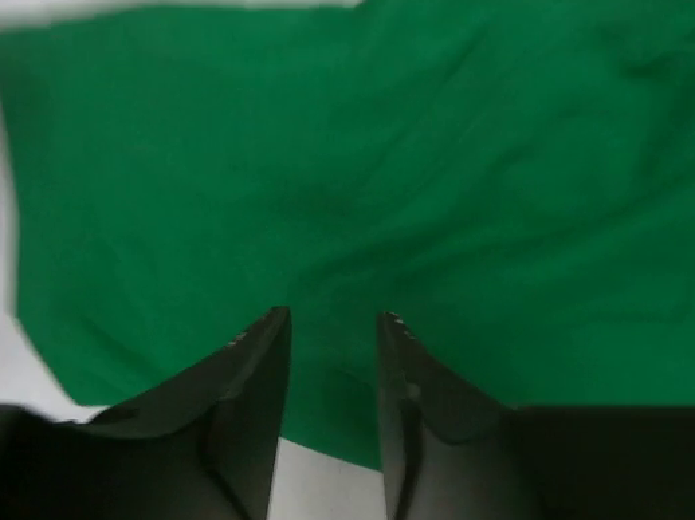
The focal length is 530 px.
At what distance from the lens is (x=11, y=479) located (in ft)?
0.116

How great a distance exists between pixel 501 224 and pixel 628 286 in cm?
5.0

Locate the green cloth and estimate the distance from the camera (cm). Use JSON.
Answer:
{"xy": [392, 140], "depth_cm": 19.9}

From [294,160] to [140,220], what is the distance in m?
0.076

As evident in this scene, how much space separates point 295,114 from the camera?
0.206 meters

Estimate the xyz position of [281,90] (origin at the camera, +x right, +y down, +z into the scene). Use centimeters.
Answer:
(-2.6, -6.6, 20.7)

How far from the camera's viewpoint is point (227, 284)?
8.85 inches

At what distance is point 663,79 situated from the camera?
0.170m

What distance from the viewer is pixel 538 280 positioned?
7.61 inches

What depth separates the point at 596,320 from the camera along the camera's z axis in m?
0.190

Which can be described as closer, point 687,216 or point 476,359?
point 687,216

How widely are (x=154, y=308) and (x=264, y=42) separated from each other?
123 millimetres

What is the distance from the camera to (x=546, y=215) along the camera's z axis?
0.188m

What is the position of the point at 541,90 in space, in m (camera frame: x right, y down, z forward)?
(0.067, -0.059, 0.181)

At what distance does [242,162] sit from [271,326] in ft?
0.334

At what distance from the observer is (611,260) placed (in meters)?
0.186

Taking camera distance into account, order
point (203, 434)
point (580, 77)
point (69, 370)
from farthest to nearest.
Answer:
point (69, 370), point (580, 77), point (203, 434)

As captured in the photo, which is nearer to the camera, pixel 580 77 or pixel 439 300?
pixel 580 77
